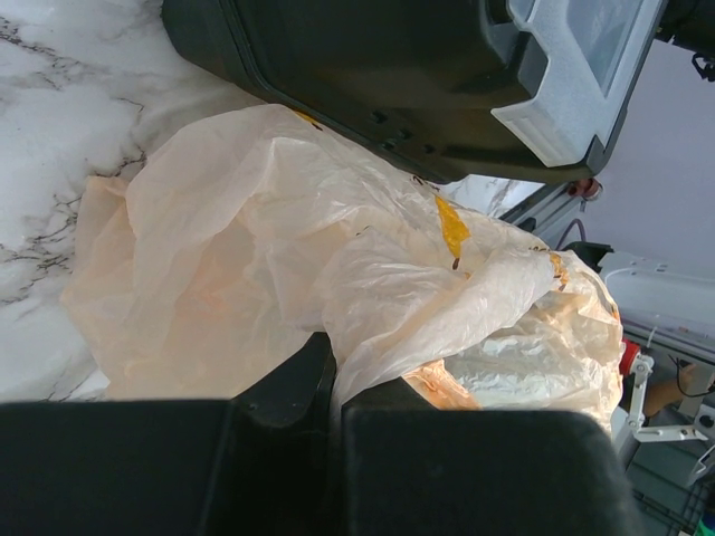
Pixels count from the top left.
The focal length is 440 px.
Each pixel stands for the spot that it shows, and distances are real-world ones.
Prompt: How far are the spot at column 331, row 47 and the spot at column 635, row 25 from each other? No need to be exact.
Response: Around 6 in.

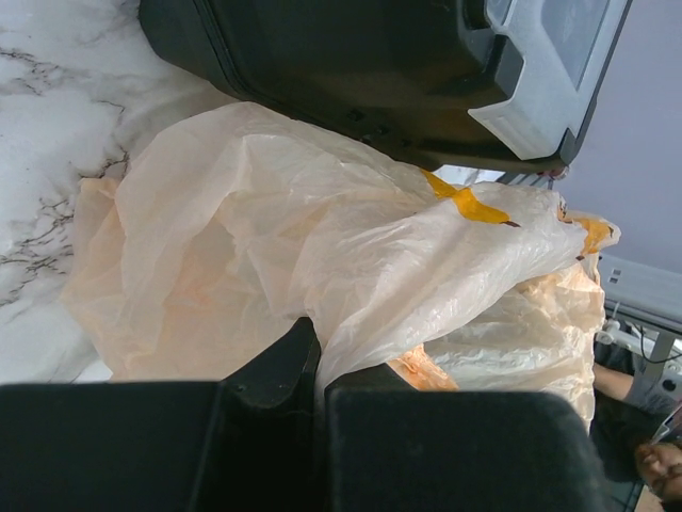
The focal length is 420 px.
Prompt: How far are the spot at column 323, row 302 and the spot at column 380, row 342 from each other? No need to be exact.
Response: Around 1 in.

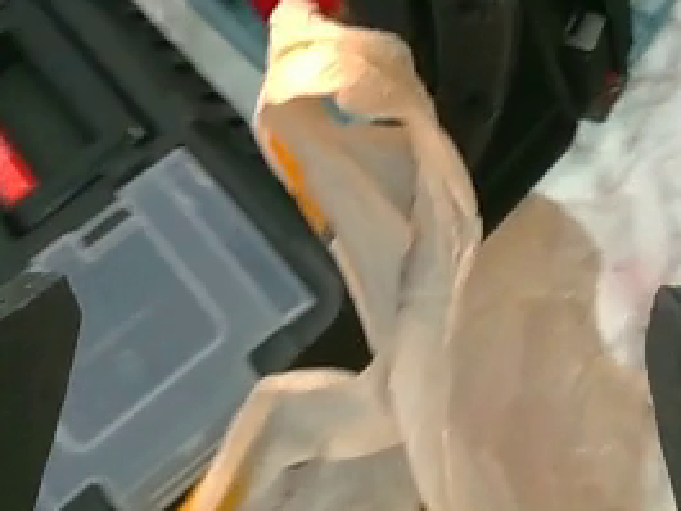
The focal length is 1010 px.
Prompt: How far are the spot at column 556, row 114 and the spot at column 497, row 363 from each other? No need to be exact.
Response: Around 3 in.

